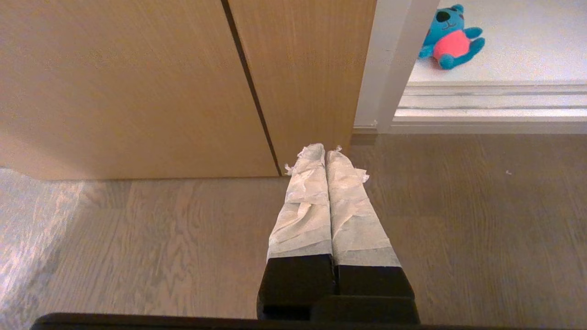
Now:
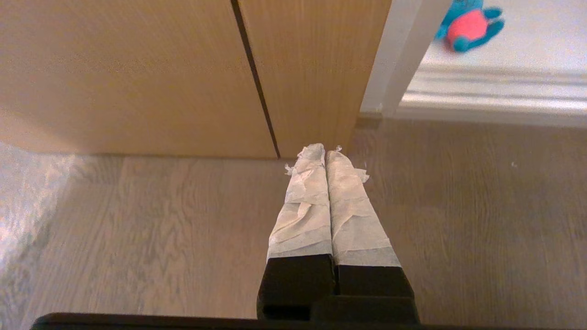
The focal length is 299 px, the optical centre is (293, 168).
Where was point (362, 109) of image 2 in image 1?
[357, 124]
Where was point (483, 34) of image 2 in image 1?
[466, 51]
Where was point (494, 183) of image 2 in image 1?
[490, 191]
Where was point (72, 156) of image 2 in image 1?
[82, 183]
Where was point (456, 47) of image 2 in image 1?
[442, 65]
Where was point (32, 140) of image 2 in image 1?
[45, 168]
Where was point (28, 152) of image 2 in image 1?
[39, 181]
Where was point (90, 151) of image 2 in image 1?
[98, 177]
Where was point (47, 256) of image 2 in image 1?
[56, 282]
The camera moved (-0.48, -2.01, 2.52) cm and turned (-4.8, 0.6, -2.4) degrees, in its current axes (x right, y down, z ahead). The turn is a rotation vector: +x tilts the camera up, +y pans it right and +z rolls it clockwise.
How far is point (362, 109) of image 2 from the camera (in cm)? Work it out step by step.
In image 1: (357, 124)
Lens distortion: small
With the camera's turn undone = (357, 124) rotated by (4.8, -0.6, 2.4) degrees = (357, 101)
Disparity in y = 101 - 109 = -8 px, too small to triangulate
Depth ~ 69.8 cm
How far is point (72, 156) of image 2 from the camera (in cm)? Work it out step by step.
In image 1: (82, 183)
Lens distortion: small
With the camera's turn undone = (82, 183) rotated by (4.8, -0.6, 2.4) degrees = (77, 149)
Disparity in y = 149 - 156 = -7 px, too small to triangulate
Depth ~ 77.9 cm
